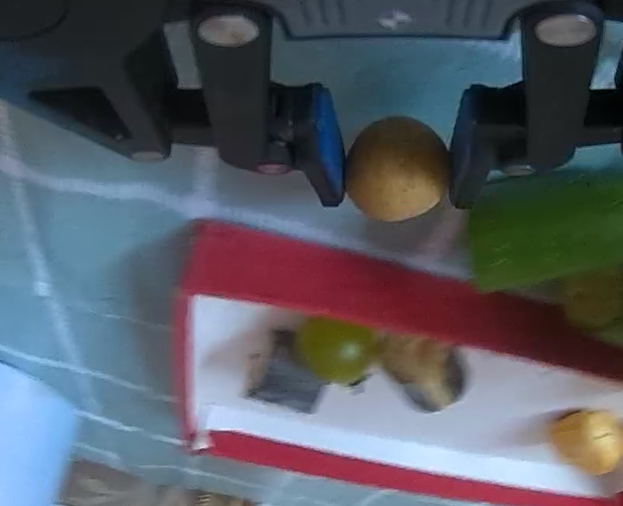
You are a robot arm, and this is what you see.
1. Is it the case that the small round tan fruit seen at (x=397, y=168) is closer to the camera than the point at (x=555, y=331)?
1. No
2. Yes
2.
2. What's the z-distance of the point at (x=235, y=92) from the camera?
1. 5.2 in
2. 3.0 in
2.
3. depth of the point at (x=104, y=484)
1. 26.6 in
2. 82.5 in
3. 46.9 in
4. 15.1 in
1.
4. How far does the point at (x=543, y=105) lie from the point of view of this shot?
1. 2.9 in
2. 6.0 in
1.
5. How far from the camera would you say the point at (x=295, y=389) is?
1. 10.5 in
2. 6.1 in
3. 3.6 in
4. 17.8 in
1.
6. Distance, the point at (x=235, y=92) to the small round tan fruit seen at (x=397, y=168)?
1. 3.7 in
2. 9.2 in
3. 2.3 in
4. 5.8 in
3.
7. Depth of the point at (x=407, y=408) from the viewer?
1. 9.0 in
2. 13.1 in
2.
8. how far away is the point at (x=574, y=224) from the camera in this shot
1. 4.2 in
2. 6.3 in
2.
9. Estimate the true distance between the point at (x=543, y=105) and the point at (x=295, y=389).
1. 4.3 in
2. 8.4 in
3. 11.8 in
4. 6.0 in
2.
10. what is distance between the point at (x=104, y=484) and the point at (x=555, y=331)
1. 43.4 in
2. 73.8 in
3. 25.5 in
3.
